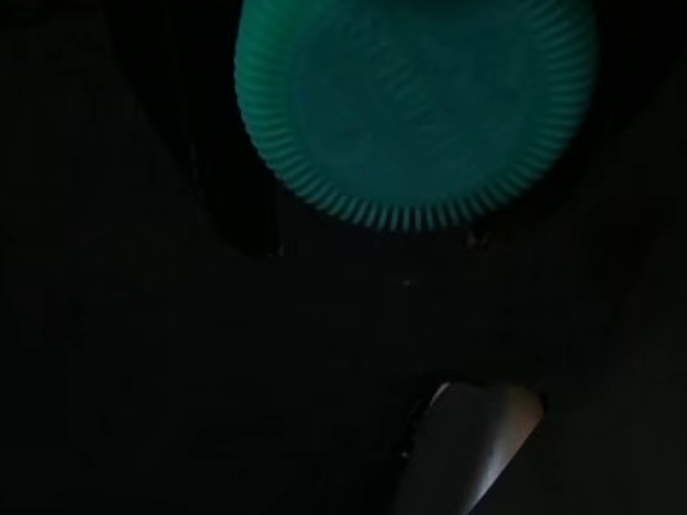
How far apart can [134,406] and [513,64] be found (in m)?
0.550

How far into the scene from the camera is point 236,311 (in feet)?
2.025

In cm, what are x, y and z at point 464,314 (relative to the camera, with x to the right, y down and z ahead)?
(9.7, 4.7, 62.0)

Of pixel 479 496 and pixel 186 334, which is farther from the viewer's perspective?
pixel 186 334

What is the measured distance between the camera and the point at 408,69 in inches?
2.84

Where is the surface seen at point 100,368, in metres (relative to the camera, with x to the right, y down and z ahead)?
(-0.193, 0.088, 0.591)

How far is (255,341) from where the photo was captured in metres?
0.604

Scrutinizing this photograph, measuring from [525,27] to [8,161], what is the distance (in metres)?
0.697

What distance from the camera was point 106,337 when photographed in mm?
604

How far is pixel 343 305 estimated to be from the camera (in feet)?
2.039

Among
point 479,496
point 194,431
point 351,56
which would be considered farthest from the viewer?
point 194,431

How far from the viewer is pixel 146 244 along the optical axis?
2.121ft

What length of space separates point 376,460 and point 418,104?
51.3 centimetres

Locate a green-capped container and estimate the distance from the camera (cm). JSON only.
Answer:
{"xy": [416, 60], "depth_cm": 7.1}

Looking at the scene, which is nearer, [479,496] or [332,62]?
[332,62]

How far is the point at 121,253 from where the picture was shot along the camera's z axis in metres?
0.642

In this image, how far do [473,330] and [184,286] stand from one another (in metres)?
0.239

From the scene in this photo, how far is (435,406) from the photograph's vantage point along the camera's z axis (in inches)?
15.25
